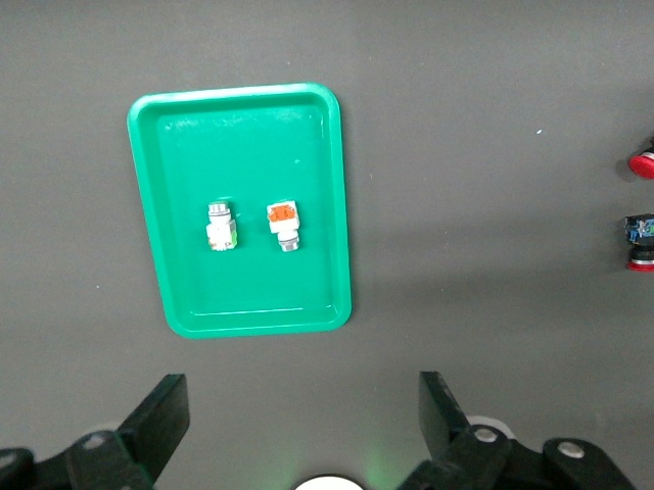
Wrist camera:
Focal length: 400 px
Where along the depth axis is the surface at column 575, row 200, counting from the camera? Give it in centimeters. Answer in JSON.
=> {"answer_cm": 54.1}
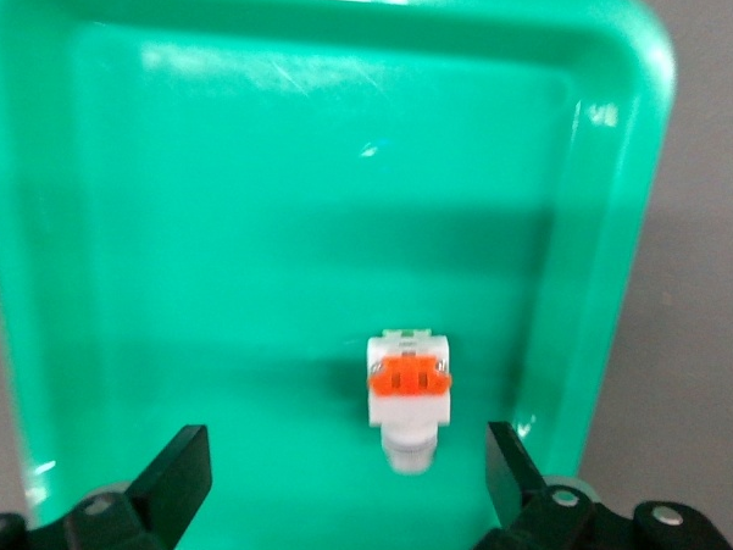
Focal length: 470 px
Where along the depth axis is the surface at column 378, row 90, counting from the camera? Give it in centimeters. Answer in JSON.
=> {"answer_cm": 19.8}
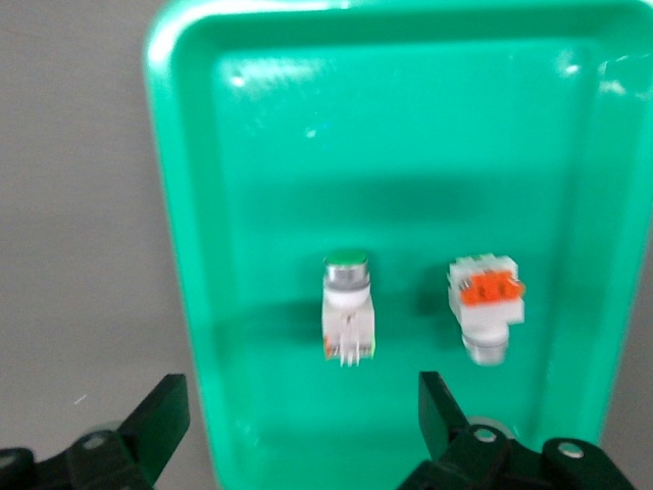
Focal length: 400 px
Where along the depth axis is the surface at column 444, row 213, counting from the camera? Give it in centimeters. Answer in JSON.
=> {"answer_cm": 24.3}
